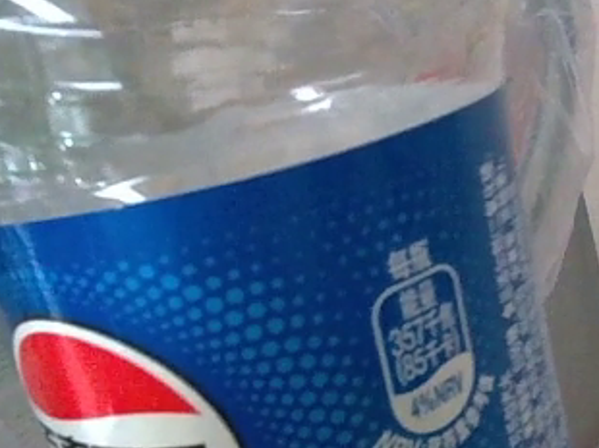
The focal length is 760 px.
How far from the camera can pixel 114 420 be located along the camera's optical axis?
0.058 m

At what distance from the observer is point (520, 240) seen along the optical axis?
6.7 cm

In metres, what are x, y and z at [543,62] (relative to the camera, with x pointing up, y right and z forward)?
(0.038, 0.058, 0.179)

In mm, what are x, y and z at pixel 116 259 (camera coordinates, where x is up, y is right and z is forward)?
(-3, -13, 55)

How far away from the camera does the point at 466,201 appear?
2.38 inches

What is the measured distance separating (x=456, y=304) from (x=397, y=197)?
0.010 meters

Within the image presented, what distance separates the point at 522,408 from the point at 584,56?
14.1 cm

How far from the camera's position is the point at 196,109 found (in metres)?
0.061

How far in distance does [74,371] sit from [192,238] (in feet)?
0.048

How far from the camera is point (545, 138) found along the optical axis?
173 millimetres

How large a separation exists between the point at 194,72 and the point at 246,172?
1.2 cm

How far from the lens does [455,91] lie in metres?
0.062

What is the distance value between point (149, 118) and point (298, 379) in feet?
0.076

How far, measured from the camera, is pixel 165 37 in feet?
0.207

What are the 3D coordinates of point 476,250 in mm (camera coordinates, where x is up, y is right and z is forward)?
(-2, 14, 61)

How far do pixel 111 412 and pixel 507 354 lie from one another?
0.032 meters

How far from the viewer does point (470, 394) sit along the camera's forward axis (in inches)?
2.36

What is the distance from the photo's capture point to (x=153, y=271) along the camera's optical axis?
0.055 m
